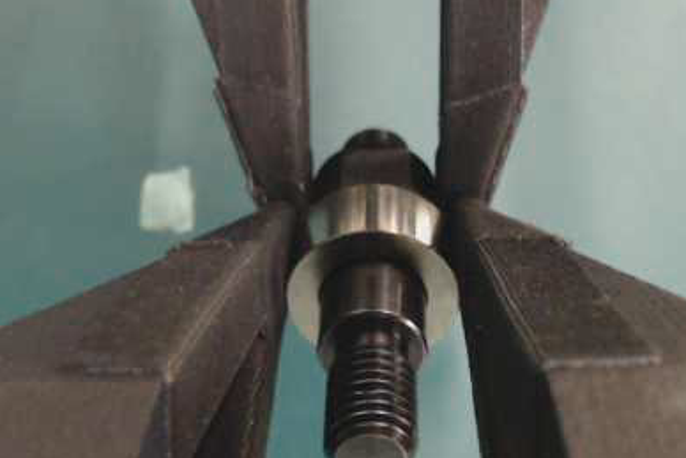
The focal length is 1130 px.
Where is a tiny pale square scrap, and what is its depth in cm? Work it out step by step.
Position in the image: (167, 200)
Edges: (140, 200), (195, 200)
Apparent size = 195 - 140 = 55 px
Real size: about 1.3 cm
Distance from the camera = focal length * real size / apparent size = 1130 * 1.3 / 55 = 26.7 cm
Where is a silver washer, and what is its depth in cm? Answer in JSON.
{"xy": [306, 294], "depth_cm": 16.4}
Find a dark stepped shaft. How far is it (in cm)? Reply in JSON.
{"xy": [373, 381], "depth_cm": 14.7}
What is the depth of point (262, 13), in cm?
15.6
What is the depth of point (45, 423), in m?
0.079
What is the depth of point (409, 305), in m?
0.159
